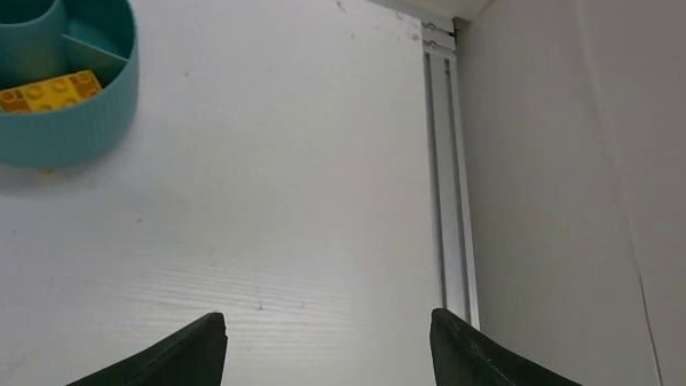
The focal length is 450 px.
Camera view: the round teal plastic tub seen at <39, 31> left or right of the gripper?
Left
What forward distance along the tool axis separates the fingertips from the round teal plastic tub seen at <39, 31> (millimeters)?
202 millimeters
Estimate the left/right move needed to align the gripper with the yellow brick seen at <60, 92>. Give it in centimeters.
18.7 centimeters to the left
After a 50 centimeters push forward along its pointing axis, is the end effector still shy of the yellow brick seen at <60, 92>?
No
